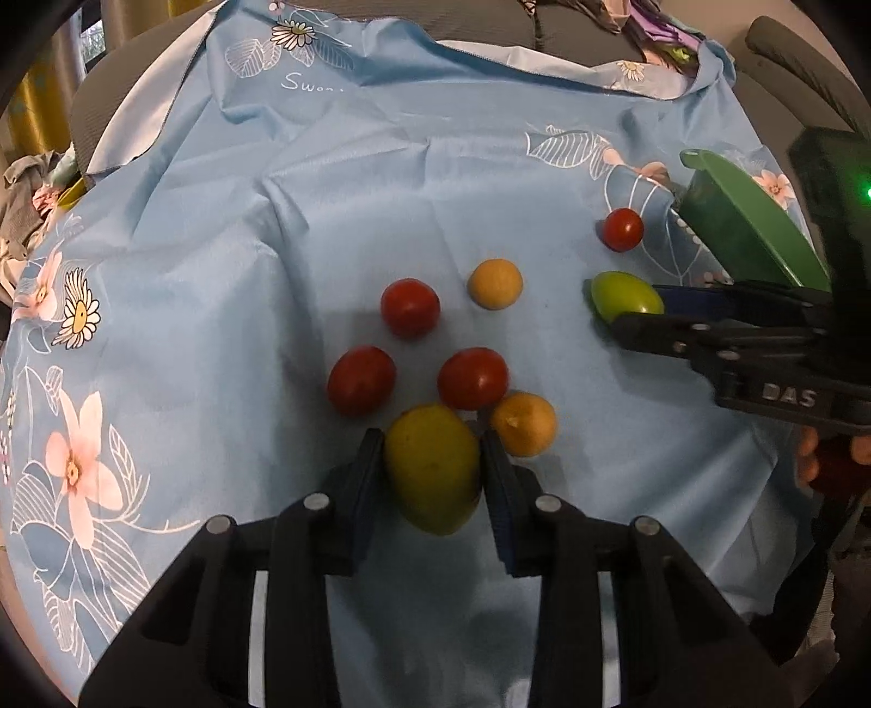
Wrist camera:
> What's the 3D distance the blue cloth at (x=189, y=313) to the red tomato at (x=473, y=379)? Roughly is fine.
6 inches
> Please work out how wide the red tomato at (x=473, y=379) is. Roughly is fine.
1 inch
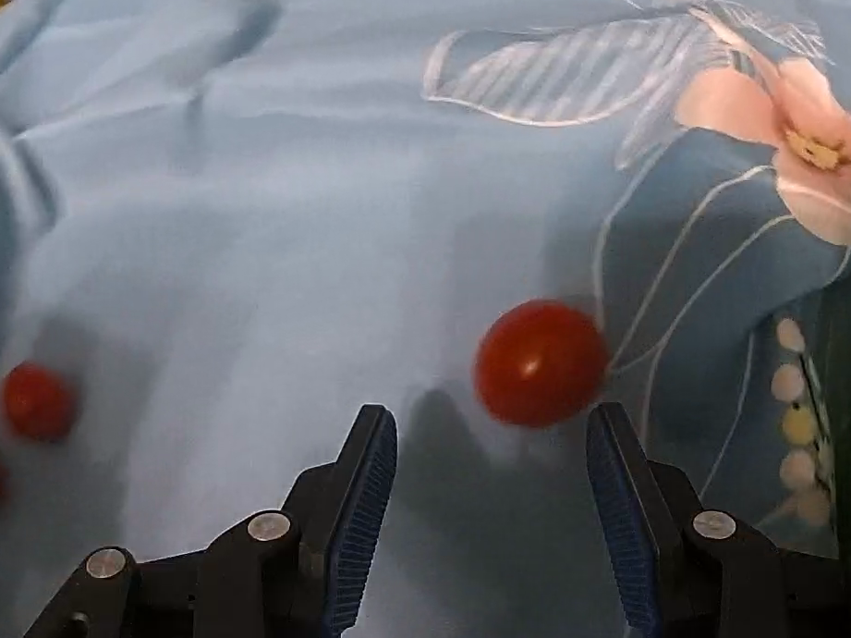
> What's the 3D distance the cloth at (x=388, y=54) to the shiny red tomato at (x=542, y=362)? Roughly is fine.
5 inches
